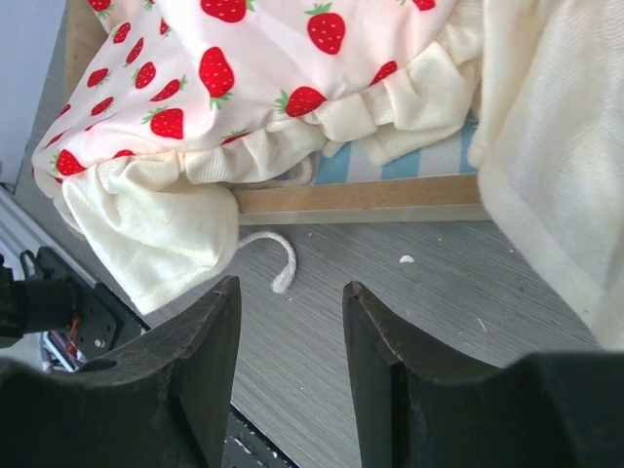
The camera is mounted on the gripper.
What distance is the surface at x=159, y=253 from the camera at in millimetres? No need to be exact.
Depth: 207 millimeters.
Along the viewing direction, how far away is the surface at x=222, y=26 in millimetres? No need to be exact.
The depth is 159 millimeters.
What's the straight distance from the surface at x=406, y=429 over to the surface at x=3, y=119 in millimetres? No need to be exact.
Somewhere around 782 millimeters.
does the camera sit more than 500 millimeters from the surface at x=316, y=422
Write 1 for yes and 0 for no.
0
The surface at x=406, y=429: more than 47 millimeters from the lens or not? Write 1 for yes and 0 for no.
1
Does the surface at x=3, y=119 fall at a range of less than 360 millimeters from the camera? Write 1 for yes and 0 for no.
0
How far is the surface at x=162, y=38 from where the picture was taken in millimetres? No need to be exact.
222 millimeters from the camera.
